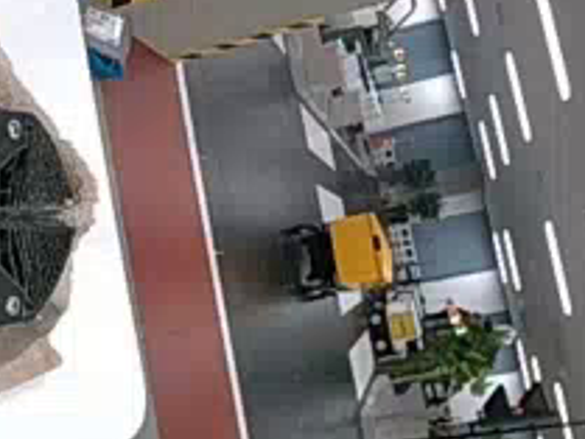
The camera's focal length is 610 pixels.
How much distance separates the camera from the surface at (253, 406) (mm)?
That's 3254mm.
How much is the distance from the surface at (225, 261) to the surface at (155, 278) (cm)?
89.8cm
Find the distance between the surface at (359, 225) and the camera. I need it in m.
4.730m from the camera.
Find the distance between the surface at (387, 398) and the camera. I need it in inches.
312.2in or so.
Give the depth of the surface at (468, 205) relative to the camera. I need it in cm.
1050.6cm, roughly.
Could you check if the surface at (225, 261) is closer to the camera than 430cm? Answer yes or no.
Yes
